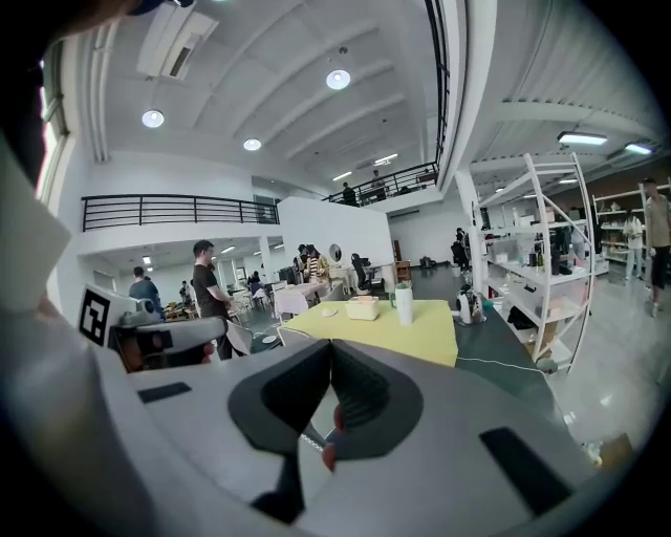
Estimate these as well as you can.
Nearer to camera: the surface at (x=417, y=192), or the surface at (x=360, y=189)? the surface at (x=417, y=192)
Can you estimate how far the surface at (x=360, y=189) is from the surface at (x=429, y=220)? 3.08 m
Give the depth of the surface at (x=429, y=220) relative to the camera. 5.65 m
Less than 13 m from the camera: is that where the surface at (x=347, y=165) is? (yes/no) yes
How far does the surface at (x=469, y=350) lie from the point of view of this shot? 1.21 m
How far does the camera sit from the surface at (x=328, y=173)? 8.65 m
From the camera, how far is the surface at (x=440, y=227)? 5.48 m
